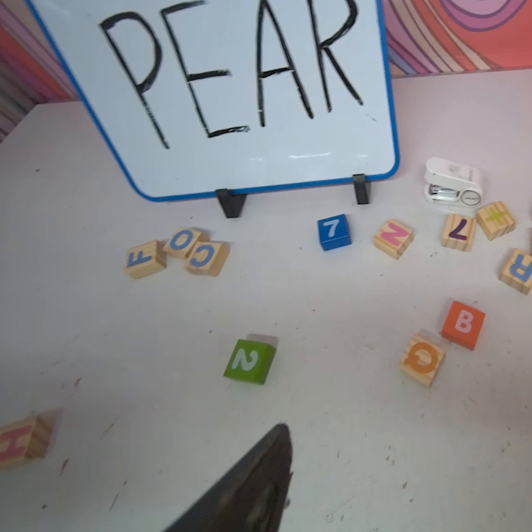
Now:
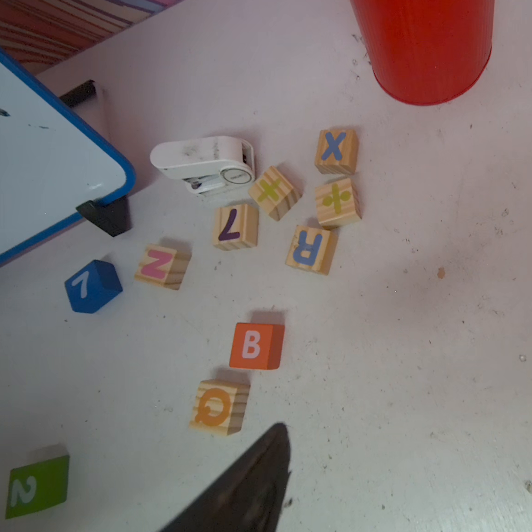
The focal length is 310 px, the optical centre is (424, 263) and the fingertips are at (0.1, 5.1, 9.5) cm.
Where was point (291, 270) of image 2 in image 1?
[497, 280]
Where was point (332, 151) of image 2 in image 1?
out of view
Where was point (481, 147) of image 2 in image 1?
out of view
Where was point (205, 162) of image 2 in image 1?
[461, 180]
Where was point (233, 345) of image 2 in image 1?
[447, 316]
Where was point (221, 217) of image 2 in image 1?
[453, 221]
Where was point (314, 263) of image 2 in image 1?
[527, 280]
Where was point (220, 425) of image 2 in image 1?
[426, 374]
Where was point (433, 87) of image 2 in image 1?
out of view
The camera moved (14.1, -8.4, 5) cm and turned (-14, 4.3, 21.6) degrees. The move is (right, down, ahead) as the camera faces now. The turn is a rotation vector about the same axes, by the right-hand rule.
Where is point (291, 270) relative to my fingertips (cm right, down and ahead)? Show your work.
In image 1: (497, 280)
Lens distortion: small
Corrected for the turn = (497, 280) rotated by (14, -4.3, -21.6) degrees = (462, 181)
Parallax in x = 462 − 291 = 171 px
Pixels from centre = 462 − 424 = 38 px
Depth = (focal length × move right − pixels from centre × move ahead) / parallax = (310 × 14.1 − 38 × 5) / 171 = (4371 − 190) / 171 = 4181 / 171 = 24.5 cm
Right of the camera = (x − centre x) × depth / focal length = (291 − 424) × 24.5 / 310 = -10.5 cm
Down from the camera = (y − centre y) × depth / focal length = (270 − 263) × 24.5 / 310 = 0.6 cm
From the fingertips = (right, down, depth) − fingertips = (-10.5, 0.6, 24.5) − (0.1, 5.1, 9.5) = (-10.6, -4.5, 15.0) cm
Between the fingers? no
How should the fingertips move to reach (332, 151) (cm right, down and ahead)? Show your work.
In image 1: out of view, so can't triangulate
Depth ≈ 25.1 cm
Right of the camera ≈ -7.5 cm
Down from the camera ≈ -8.5 cm
From the fingertips = (right, down, depth) − fingertips = (-7.5, -8.5, 25.1) − (0.1, 5.1, 9.5) = (-7.6, -13.6, 15.6) cm
Between the fingers? no
